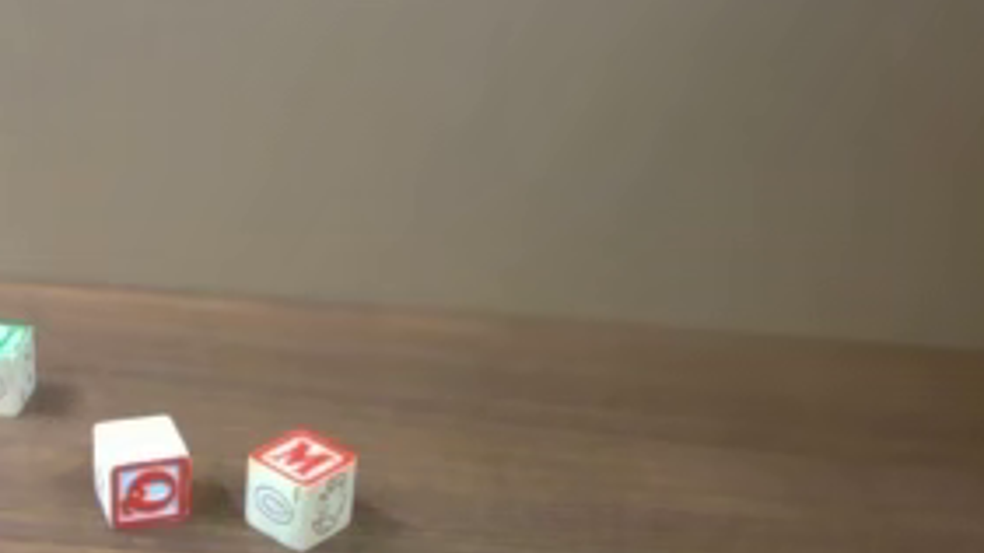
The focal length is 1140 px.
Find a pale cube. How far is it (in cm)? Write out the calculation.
Location: (299, 463)
Endpoints: (301, 432), (301, 547)
Size in the image = 547 - 432 = 115 px
Actual size ~ 4.4 cm
Distance = focal length * actual size / size in the image = 1140 * 4.4 / 115 = 43.6 cm
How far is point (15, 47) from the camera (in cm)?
56.2
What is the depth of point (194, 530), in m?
0.43
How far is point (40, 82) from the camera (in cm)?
57.1
